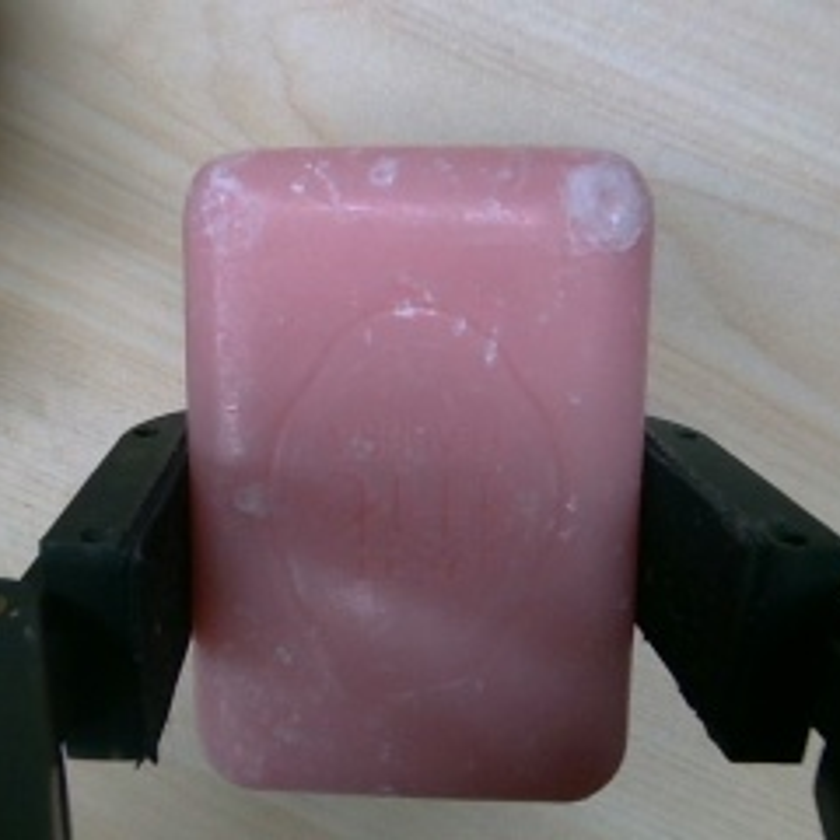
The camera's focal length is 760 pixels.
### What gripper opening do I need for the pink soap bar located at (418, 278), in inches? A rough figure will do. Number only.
2

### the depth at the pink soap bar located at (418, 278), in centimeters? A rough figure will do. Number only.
8

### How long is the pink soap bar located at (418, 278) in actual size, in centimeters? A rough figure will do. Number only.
7

